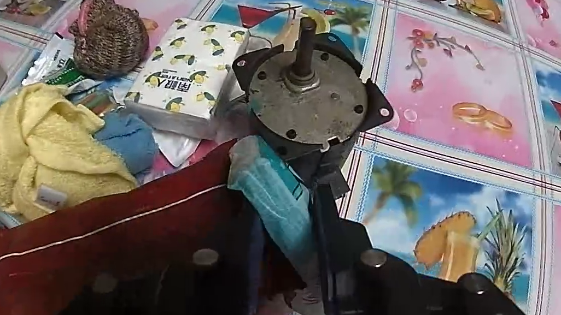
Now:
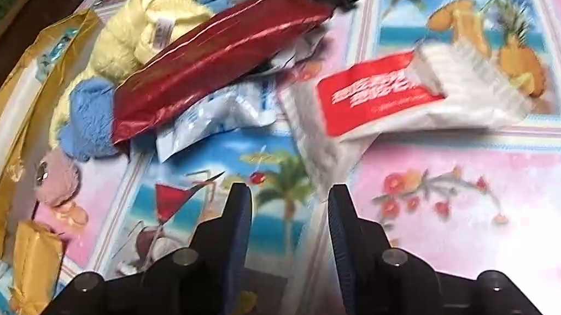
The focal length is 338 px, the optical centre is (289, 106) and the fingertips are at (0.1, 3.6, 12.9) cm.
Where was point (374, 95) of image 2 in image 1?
out of view
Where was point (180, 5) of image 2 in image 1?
[77, 142]
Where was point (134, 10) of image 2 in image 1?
[10, 132]
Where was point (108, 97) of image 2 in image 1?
out of view
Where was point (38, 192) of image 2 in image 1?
out of view
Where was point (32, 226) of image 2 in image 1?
out of view
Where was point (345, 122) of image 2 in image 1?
out of view
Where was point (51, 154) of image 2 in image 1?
out of view
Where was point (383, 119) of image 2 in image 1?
out of view
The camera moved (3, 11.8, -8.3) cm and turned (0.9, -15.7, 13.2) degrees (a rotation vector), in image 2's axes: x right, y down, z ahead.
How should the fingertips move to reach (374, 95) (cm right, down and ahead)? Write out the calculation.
Same point in image 1: out of view, so can't triangulate
Estimated depth ≈ 15.8 cm
Right of the camera = (x − centre x) × depth ÷ focal length = (374 − 289) × 15.8 ÷ 338 = 4.0 cm
Down from the camera = (y − centre y) × depth ÷ focal length = (95 − 106) × 15.8 ÷ 338 = -0.5 cm
Offset = (right, down, depth) − fingertips = (4.0, -0.5, 15.8) − (0.1, 3.6, 12.9) = (3.9, -4.1, 2.9) cm
Between the fingers? no
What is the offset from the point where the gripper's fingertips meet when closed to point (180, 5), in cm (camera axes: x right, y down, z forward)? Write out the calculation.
Same point in image 1: (77, 142)
Lens distortion: too large to triangulate
Estimated depth ≈ 24.4 cm
Right of the camera ≈ -8.5 cm
Down from the camera ≈ -7.9 cm
Offset = (right, down, depth) − fingertips = (-8.5, -7.9, 24.4) − (0.1, 3.6, 12.9) = (-8.6, -11.5, 11.5) cm
Between the fingers? no
